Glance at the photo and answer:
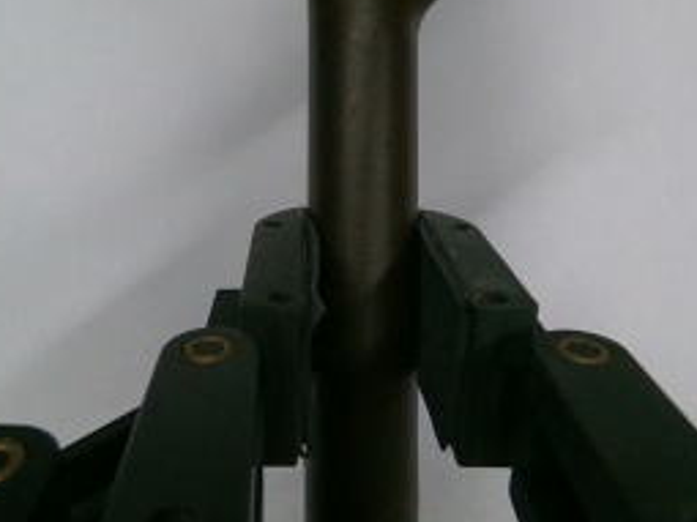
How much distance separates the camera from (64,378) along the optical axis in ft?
0.508

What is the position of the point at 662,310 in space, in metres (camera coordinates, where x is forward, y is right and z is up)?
(0.163, 0.084, -0.013)

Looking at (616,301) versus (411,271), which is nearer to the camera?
(411,271)

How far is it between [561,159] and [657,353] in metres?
0.058

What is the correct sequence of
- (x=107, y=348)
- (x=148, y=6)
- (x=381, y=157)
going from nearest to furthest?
(x=381, y=157) → (x=107, y=348) → (x=148, y=6)

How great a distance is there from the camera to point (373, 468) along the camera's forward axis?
8.7 cm

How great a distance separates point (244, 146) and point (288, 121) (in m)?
0.015

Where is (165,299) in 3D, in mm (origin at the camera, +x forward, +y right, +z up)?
(160, -50, -10)

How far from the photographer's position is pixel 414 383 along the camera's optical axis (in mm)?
92

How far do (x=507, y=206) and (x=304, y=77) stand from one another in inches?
2.72

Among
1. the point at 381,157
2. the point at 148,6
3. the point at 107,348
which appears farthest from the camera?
the point at 148,6

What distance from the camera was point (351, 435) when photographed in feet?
0.287

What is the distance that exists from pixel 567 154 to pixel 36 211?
5.96 inches

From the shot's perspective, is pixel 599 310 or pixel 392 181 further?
pixel 599 310

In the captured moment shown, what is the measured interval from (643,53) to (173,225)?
0.146 meters

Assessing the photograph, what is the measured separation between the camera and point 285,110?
0.565 ft

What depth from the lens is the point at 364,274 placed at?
8.7 centimetres

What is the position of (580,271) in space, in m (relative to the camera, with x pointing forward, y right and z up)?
(0.164, 0.063, -0.003)

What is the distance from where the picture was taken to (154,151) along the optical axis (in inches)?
6.63

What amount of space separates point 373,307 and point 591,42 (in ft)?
0.441

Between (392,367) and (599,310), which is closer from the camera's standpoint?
(392,367)

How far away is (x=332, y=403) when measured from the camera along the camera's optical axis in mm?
89

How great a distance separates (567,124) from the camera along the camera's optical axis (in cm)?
17.3
